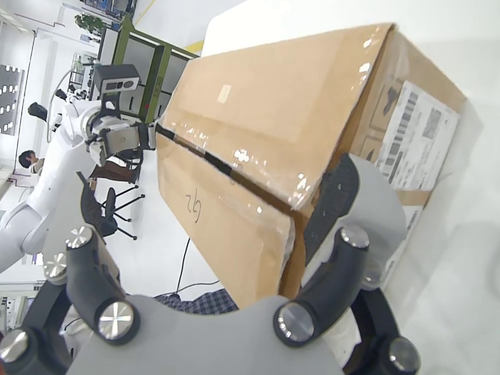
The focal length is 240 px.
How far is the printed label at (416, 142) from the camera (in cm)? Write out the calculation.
Physical span ≈ 7.5 cm
Opposite edges: (399, 189), (433, 97)
Span in the image = √((433 - 399)² + (189 - 97)²) = 98 px
Distance = focal length · physical span / span in the image = 240 · 7.5 / 98 = 18.4 cm
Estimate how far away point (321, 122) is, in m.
0.14
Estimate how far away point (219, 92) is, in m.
0.26
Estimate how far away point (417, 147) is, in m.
0.18
